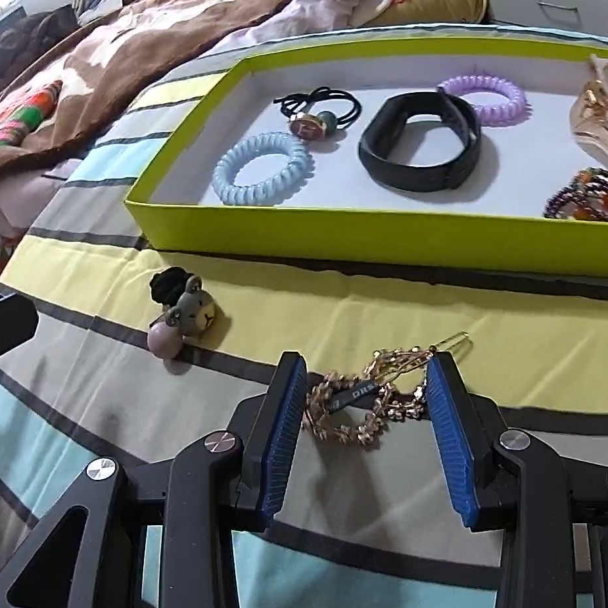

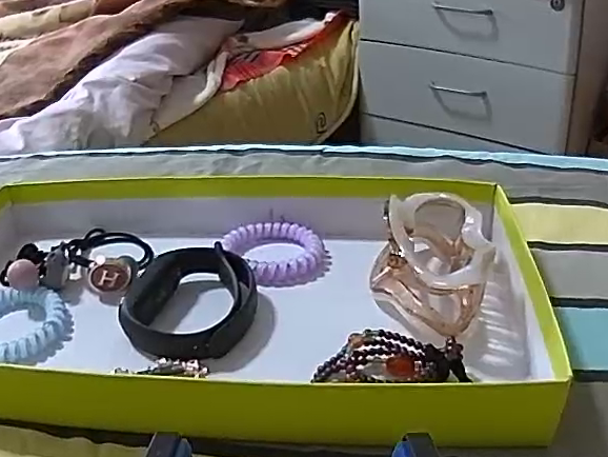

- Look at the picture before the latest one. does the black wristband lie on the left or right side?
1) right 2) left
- 1
